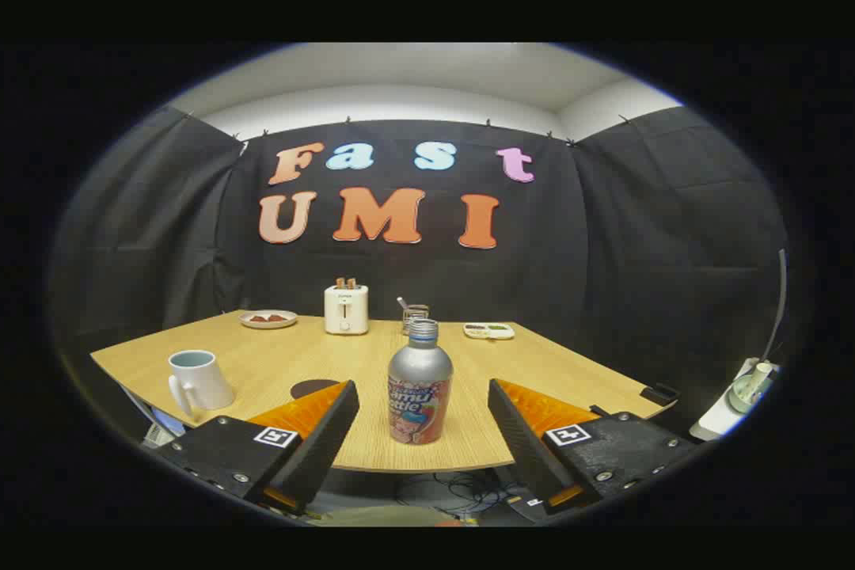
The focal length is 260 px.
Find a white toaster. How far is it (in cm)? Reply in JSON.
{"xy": [347, 309], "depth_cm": 70.7}
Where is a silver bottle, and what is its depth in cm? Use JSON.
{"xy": [419, 384], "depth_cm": 23.0}
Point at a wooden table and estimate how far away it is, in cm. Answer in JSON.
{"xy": [275, 357], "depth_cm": 48.3}
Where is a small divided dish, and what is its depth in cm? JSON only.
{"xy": [488, 329], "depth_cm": 73.2}
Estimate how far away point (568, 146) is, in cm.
83.2
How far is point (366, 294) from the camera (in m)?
0.75
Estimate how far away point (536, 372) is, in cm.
45.0
